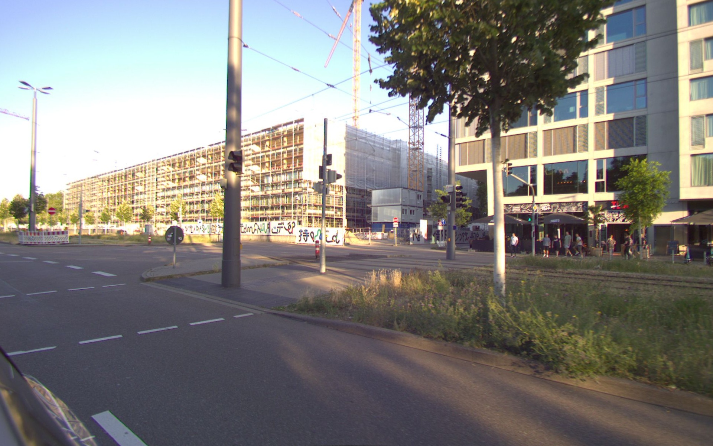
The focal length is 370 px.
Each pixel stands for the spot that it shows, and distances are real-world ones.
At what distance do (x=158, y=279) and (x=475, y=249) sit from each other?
29290mm

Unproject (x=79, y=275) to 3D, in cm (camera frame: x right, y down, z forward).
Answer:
(-824, 160, 1125)

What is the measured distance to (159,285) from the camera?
9.38 m

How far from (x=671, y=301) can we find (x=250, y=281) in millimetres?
8715

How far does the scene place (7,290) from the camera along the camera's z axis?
8735 millimetres

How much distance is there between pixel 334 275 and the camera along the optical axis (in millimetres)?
10684

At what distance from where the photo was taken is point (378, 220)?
2515 inches

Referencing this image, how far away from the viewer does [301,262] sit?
1553cm

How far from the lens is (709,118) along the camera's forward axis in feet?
89.6

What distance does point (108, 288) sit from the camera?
887 centimetres

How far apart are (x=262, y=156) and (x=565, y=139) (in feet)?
176

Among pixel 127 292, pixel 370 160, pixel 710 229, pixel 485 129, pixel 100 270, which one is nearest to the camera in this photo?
pixel 485 129

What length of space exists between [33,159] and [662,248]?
168ft

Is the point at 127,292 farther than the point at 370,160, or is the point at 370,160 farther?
the point at 370,160

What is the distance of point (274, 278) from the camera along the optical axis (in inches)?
400

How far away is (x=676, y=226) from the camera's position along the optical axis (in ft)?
96.9

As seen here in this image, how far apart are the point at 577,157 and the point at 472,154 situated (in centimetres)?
999

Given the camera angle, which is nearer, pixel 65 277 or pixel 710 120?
pixel 65 277

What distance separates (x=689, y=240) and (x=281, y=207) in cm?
5514

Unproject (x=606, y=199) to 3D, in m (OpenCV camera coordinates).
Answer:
(22.48, -1.95, 32.54)

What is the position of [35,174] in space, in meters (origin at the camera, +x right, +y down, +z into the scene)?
(-25.12, -3.65, 29.47)

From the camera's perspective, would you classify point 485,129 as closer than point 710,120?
Yes

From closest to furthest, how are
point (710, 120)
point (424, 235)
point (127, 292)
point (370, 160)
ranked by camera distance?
point (127, 292) < point (710, 120) < point (424, 235) < point (370, 160)
